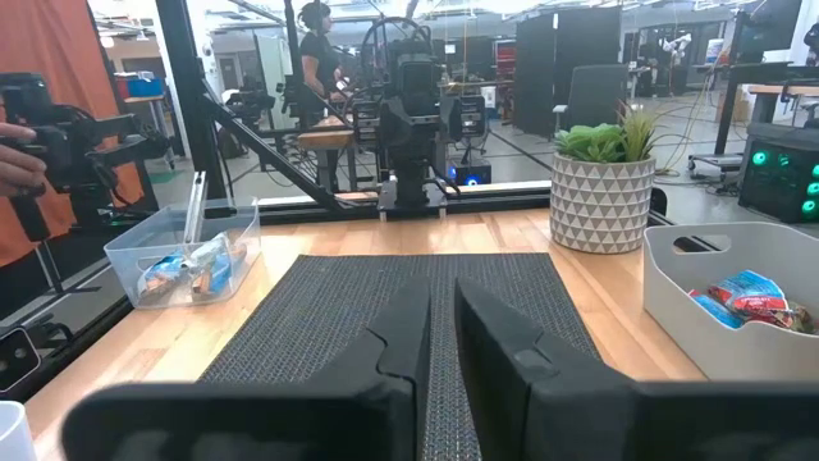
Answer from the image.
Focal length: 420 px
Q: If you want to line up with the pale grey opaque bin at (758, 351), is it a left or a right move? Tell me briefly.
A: I'd say right.
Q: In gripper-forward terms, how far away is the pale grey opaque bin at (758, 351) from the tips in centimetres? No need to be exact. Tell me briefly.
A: 13 cm or so.
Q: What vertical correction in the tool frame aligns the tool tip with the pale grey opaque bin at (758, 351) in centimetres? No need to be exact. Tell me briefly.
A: 12 cm down in the tool frame.
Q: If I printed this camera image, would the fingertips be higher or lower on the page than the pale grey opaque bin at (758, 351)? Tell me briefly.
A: In the camera image, the fingertips appear higher than the pale grey opaque bin at (758, 351).
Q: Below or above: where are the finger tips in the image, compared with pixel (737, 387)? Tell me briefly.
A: The finger tips appear above pixel (737, 387) in the image.
